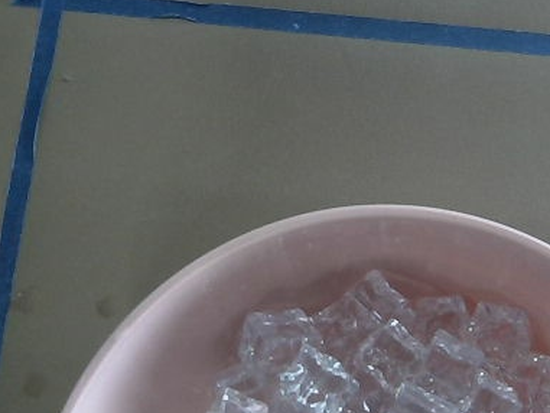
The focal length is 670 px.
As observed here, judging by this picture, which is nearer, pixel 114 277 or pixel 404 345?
pixel 404 345

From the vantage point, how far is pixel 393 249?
0.219m

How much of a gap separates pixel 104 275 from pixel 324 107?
0.123 m

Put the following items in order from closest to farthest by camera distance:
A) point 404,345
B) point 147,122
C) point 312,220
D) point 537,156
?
point 312,220
point 404,345
point 537,156
point 147,122

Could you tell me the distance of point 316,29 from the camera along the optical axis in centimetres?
30.7

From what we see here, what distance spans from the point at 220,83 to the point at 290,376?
0.139m

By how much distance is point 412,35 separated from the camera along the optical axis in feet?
0.987

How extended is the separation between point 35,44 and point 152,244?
11.0 cm

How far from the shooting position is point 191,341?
234 millimetres

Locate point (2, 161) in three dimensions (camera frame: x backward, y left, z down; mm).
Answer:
(-319, 123, -21)

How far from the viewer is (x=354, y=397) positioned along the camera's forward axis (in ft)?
0.782

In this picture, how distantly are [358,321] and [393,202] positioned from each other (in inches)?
2.67

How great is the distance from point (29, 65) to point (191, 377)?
0.170 m

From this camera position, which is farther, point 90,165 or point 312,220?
point 90,165

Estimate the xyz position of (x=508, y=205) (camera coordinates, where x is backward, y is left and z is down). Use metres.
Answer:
(-0.285, -0.103, 0.000)

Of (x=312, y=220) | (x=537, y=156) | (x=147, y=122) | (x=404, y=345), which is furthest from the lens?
(x=147, y=122)

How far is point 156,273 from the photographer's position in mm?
302

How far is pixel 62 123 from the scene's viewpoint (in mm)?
317

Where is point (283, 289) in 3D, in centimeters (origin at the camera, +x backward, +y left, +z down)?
(-24.4, -0.3, 3.0)

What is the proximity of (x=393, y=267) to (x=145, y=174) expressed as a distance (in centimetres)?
12.9

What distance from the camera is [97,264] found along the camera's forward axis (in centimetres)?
30.6

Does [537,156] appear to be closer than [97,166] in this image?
Yes

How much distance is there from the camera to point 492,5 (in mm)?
298
